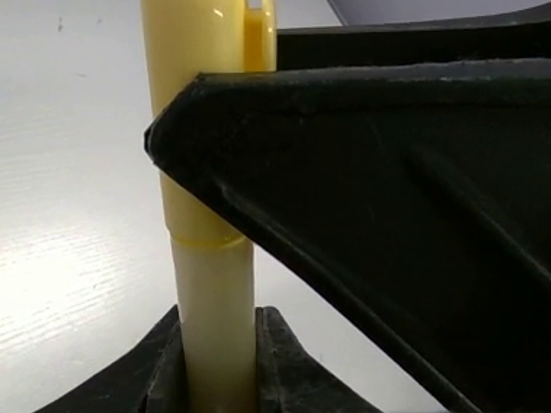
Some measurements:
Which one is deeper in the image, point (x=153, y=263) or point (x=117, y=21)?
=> Point (x=117, y=21).
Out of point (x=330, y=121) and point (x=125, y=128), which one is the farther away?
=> Point (x=125, y=128).
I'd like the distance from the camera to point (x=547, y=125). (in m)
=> 0.078 m.
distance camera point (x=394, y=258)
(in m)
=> 0.084 m.
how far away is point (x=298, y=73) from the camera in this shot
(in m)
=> 0.079 m.
